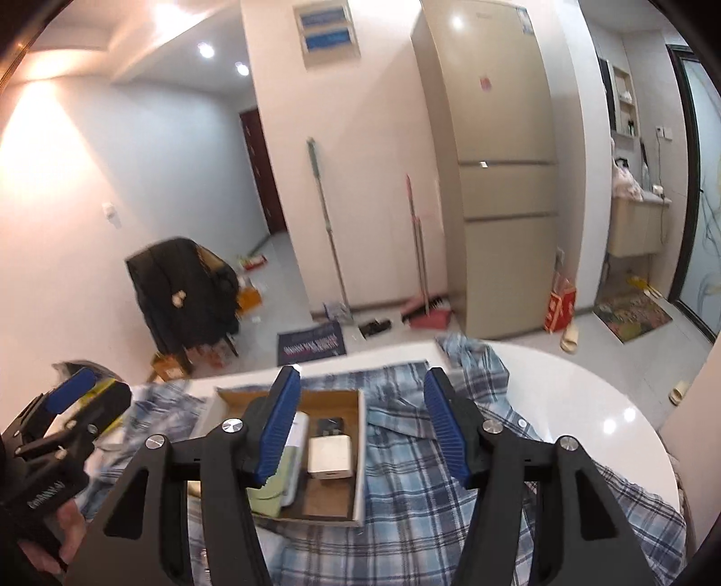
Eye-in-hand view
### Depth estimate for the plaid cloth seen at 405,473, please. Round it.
28cm.

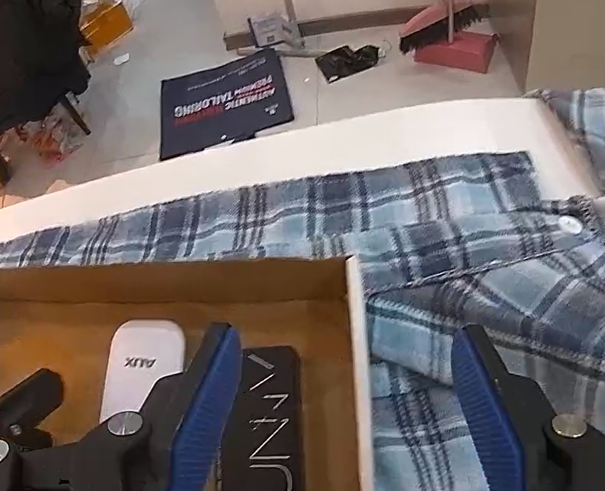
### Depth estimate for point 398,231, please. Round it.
23cm.

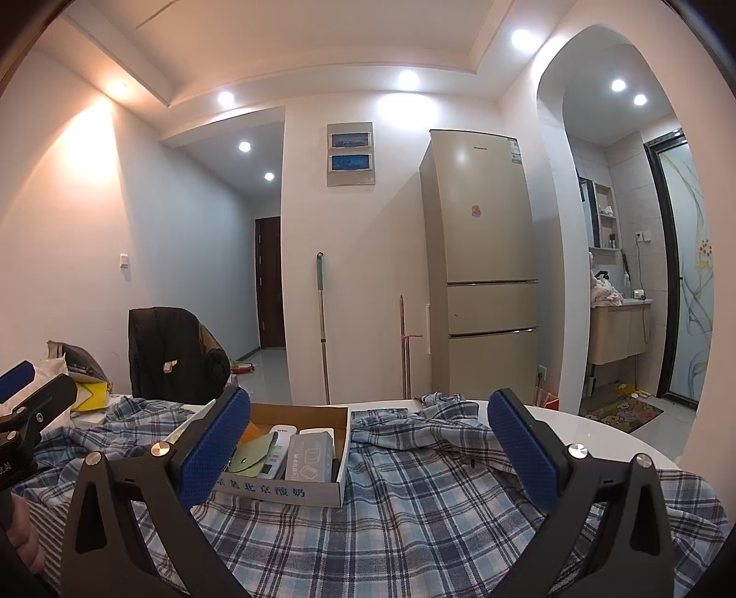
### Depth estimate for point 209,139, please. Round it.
208cm.

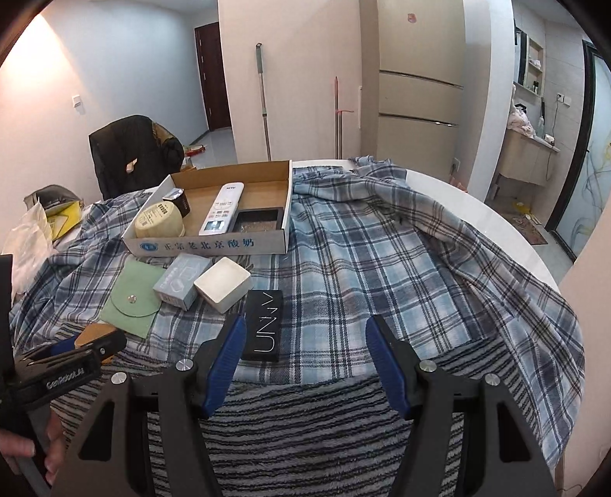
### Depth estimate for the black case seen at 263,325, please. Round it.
20cm.

